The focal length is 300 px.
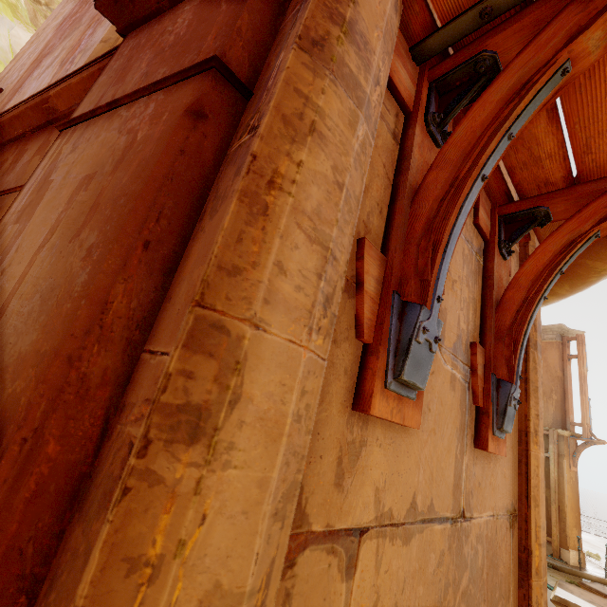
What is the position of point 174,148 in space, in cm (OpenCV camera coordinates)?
(-38, -46, 91)

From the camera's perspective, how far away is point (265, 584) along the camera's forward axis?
1.80 feet

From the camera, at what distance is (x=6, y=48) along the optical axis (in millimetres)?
18453

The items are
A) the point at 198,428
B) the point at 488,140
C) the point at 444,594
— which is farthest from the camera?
the point at 444,594

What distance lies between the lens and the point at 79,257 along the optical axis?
84cm

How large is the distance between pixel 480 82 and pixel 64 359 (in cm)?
174

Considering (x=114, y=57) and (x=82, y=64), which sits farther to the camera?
(x=82, y=64)

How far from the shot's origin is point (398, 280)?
1.02 meters

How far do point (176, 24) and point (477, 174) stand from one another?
1.46m

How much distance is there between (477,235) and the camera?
1.86 meters

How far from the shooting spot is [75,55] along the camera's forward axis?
3.72 m

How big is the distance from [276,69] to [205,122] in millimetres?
289

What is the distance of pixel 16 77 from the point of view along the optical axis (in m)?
5.16

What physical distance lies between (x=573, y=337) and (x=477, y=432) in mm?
16140

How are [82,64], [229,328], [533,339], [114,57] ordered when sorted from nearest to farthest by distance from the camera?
[229,328] → [114,57] → [533,339] → [82,64]

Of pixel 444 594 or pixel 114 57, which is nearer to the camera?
pixel 444 594

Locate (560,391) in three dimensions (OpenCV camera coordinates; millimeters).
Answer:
(10996, 3760, 13008)

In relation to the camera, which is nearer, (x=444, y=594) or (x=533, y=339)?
(x=444, y=594)

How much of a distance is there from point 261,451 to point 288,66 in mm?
851

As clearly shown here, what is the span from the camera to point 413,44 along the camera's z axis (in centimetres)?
131

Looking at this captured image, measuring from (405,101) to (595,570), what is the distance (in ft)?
57.1

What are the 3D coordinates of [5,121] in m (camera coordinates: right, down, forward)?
(-2.75, -1.67, 2.79)

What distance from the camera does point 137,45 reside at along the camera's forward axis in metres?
1.51
